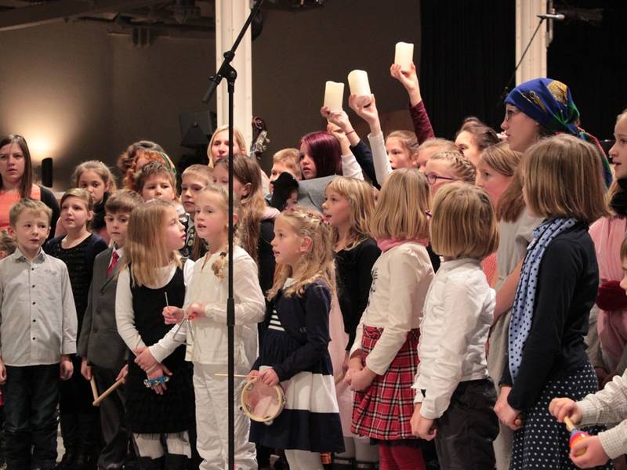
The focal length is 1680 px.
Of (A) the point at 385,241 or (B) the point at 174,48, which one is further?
(B) the point at 174,48

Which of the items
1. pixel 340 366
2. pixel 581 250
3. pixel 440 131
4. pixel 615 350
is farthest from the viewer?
pixel 440 131

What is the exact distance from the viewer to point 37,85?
731 inches

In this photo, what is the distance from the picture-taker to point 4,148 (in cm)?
846

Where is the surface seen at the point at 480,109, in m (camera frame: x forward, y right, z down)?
(14.26, 1.42, -1.07)

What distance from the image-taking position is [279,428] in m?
5.91

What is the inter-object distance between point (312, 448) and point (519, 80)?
6.26 m

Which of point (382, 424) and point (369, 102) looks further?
point (369, 102)

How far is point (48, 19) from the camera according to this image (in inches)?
711

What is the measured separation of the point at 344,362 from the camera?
21.0 ft

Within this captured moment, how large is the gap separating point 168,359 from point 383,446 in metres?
1.56

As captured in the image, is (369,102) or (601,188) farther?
(369,102)

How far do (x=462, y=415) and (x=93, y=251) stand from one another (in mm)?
3514

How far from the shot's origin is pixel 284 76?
1806cm

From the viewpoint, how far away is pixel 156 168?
8.02 meters

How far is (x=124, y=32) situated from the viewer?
19.3 metres

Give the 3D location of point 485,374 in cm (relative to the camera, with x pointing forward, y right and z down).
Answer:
(483, 50, 40)

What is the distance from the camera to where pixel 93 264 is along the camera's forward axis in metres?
7.74

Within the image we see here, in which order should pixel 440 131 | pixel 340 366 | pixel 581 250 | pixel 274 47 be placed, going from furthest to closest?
1. pixel 274 47
2. pixel 440 131
3. pixel 340 366
4. pixel 581 250

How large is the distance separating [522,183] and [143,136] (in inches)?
599

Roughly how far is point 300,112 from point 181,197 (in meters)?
10.2

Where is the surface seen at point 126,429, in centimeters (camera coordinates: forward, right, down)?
(727, -81, 84)

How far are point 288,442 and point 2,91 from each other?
12.9 meters
